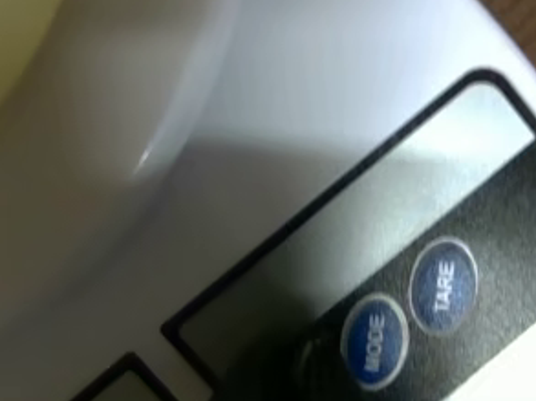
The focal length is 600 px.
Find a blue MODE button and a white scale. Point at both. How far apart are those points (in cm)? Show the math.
Blue MODE button: pixel (372, 326), depth ~ 9.4 cm
White scale: pixel (377, 72), depth ~ 9.3 cm
Difference across the image ~ 4.0 cm
Depth difference = 9.4 - 9.3 = 0.1 cm
Straight-line distance = sqrt(difference across the image**2 + depth difference**2) = sqrt(4.0**2 + 0.1**2) = 4.0 cm
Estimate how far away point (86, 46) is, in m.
0.086
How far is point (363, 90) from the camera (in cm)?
9.3
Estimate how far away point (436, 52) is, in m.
0.093
